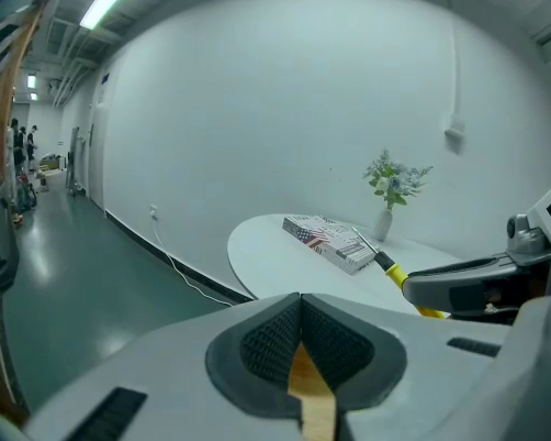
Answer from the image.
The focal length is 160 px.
the screwdriver near x=396, y=271 depth from viewpoint:
0.141 m
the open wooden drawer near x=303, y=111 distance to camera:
Can't see any open wooden drawer
the surface at x=146, y=165 depth from viewpoint:
1.130 m
